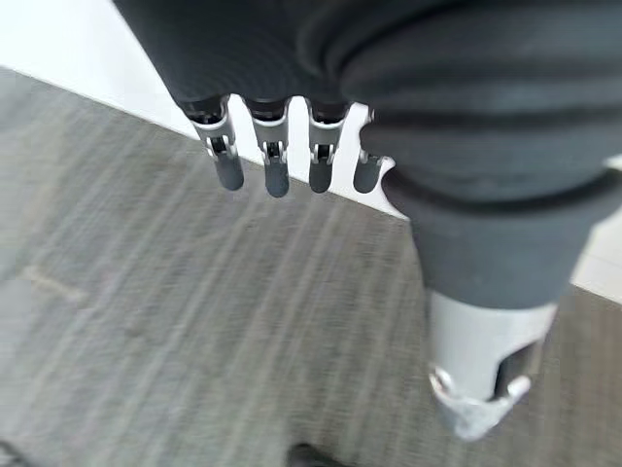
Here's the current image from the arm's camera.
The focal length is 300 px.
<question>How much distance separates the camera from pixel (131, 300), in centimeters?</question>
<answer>53.0 centimeters.</answer>
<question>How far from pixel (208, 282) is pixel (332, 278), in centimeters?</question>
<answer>22.6 centimeters.</answer>
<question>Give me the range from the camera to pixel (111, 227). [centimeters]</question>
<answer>58.6 centimeters.</answer>
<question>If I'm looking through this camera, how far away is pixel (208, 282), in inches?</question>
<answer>21.5 inches.</answer>
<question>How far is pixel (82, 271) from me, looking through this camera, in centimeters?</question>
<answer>54.8 centimeters.</answer>
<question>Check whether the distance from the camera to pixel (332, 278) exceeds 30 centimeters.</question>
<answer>Yes.</answer>
